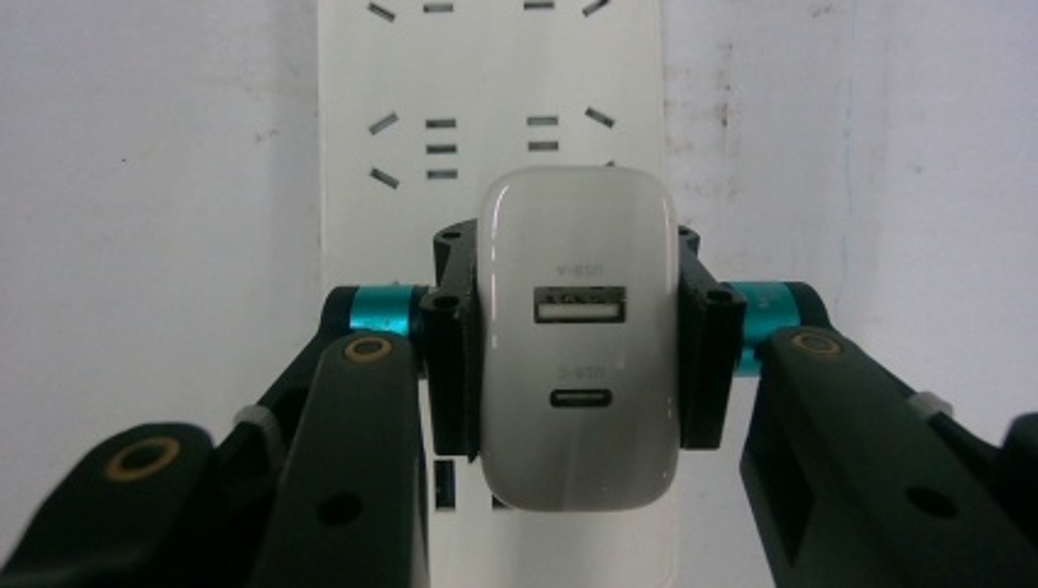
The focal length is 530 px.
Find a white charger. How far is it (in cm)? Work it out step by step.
Location: (578, 226)
Edge pixels: (576, 167), (580, 510)
Apparent span = √((580 - 576)² + (510 - 167)²) = 343 px
Real span ≈ 6.0 cm
Depth = focal length · real span / apparent span = 530 · 6.0 / 343 = 9.3 cm
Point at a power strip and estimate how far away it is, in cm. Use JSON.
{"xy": [478, 89], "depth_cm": 13.1}
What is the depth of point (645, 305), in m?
0.09
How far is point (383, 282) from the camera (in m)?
0.13
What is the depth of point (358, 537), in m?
0.05
